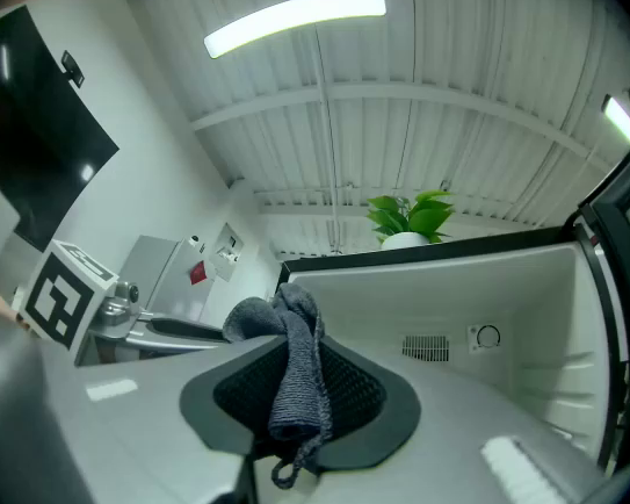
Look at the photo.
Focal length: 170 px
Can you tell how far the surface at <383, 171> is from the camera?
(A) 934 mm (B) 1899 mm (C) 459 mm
(B) 1899 mm

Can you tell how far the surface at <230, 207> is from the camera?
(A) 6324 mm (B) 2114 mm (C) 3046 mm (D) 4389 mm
(B) 2114 mm

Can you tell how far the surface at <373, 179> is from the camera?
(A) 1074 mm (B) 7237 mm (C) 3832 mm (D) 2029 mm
(D) 2029 mm

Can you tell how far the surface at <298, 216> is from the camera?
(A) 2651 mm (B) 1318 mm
(A) 2651 mm

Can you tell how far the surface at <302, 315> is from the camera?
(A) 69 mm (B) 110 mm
(B) 110 mm

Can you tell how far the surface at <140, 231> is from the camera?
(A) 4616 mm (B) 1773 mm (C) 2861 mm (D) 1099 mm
(D) 1099 mm

